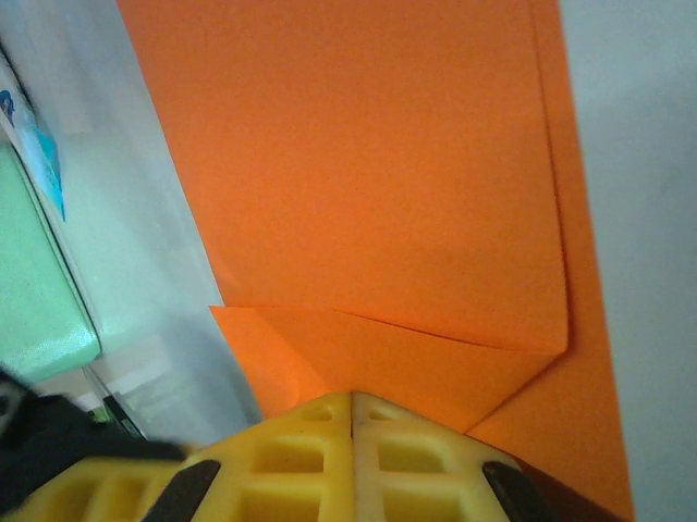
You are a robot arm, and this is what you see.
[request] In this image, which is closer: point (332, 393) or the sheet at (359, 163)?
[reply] Looking at point (332, 393) and the sheet at (359, 163), what sits nearer the lens is the sheet at (359, 163).
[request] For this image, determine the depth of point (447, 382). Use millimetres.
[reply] In camera coordinates, point (447, 382) has a depth of 70 mm.
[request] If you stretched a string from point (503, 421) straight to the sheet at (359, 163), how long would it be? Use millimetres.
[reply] The sheet at (359, 163) lies at a distance from point (503, 421) of about 46 mm.
